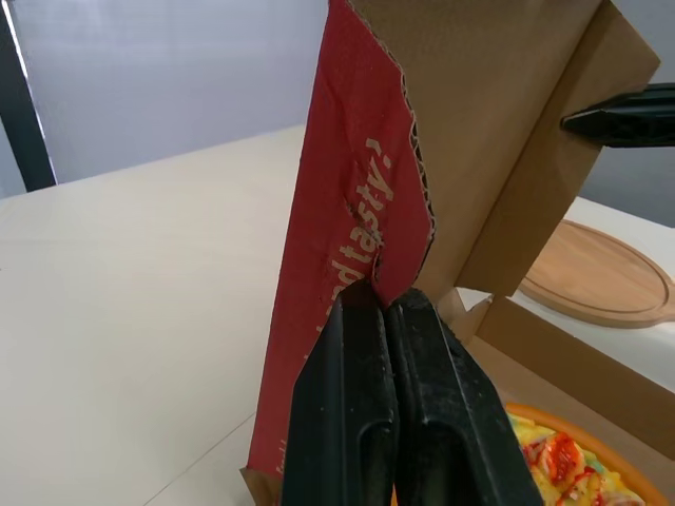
### Which one is more in the foreground, point 573,108 or point 348,134?
[A] point 573,108
[B] point 348,134
B

### Which one is more in the foreground, point 314,306 or point 35,96?
[A] point 314,306
[B] point 35,96
A

### Which one is more in the foreground, point 543,217 or point 384,299?
[A] point 384,299
[B] point 543,217
A

